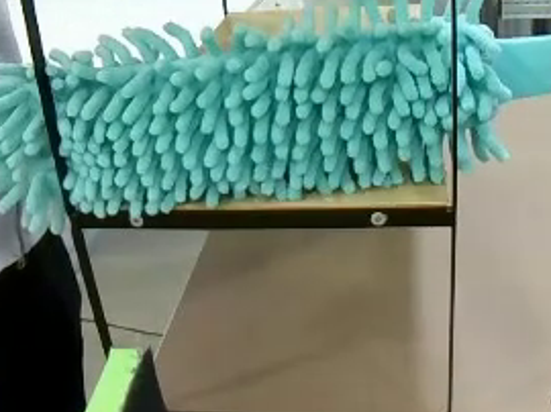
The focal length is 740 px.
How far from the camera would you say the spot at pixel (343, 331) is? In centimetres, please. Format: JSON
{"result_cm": 53.5}
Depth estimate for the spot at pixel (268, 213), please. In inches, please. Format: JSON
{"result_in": 14.7}
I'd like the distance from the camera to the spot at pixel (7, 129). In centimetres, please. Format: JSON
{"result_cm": 37.2}
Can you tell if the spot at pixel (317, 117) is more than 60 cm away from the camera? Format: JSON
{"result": false}
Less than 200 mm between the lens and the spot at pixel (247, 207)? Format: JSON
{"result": false}
